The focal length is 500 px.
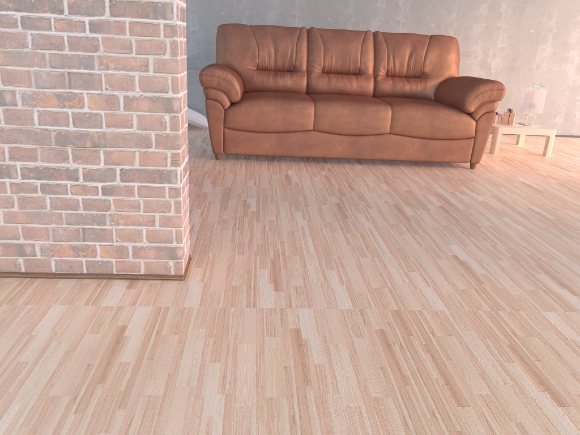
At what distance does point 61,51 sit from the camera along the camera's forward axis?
1.56m

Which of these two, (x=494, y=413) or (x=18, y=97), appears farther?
(x=18, y=97)

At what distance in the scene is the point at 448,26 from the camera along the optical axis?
5.10m

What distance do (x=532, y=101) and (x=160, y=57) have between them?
12.7 feet

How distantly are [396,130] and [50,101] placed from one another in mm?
2566

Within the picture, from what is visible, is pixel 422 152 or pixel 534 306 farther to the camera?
pixel 422 152

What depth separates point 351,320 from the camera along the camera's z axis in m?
1.63

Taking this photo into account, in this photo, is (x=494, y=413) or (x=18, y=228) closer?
(x=494, y=413)

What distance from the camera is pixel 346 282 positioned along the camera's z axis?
6.20ft

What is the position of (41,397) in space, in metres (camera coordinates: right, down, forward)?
(-0.60, 0.44, 1.22)

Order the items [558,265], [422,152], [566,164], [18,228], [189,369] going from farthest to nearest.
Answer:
[566,164] → [422,152] → [558,265] → [18,228] → [189,369]

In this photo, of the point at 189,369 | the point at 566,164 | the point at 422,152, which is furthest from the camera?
the point at 566,164

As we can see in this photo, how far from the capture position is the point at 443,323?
1.65 meters

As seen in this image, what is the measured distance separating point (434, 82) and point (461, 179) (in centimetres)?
111

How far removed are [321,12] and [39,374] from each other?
451cm

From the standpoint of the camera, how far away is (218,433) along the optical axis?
1.14 metres

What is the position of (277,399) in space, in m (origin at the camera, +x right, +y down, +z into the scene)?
(-0.03, 0.46, 1.26)

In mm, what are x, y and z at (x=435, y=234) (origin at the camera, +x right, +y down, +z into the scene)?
(708, 81, 2437)

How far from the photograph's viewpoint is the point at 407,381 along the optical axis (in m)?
1.35

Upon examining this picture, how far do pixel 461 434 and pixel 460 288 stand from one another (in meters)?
0.80

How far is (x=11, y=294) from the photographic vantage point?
5.51ft

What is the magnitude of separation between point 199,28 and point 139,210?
3.72 meters

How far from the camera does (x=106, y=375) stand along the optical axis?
1.31 metres
